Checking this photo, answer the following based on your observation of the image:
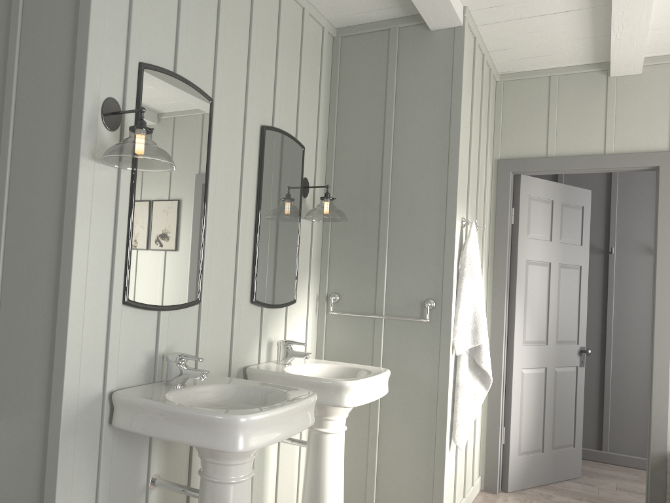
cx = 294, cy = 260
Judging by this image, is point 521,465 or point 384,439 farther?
point 521,465

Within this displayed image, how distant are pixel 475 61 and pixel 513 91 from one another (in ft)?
2.51

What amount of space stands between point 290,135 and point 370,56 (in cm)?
78

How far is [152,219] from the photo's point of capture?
2.06 m

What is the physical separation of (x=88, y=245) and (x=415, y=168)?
188 centimetres

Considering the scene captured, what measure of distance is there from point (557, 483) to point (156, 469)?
10.3ft

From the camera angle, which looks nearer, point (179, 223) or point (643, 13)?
point (179, 223)

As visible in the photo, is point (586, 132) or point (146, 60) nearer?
point (146, 60)

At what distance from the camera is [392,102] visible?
3181 mm

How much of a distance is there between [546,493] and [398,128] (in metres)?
2.60

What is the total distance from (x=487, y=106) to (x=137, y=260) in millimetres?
2622

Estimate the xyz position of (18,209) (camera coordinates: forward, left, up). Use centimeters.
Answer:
(192, 92, 17)

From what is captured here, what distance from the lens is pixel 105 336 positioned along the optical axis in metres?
1.90

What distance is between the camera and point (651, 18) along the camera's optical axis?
3.04 meters

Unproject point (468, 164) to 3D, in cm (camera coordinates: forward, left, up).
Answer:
(323, -97, 54)

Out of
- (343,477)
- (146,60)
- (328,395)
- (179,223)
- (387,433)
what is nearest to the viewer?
(146,60)

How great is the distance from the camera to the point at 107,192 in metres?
1.90

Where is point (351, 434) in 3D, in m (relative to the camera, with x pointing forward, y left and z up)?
(3.19, -0.31, -0.96)

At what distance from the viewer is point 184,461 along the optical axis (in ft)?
7.52

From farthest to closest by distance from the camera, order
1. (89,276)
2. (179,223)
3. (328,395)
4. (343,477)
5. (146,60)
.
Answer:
(343,477) → (328,395) → (179,223) → (146,60) → (89,276)

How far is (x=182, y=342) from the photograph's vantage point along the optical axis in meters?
2.25

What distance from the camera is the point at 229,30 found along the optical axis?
247 cm

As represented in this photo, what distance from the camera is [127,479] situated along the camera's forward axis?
2015 millimetres
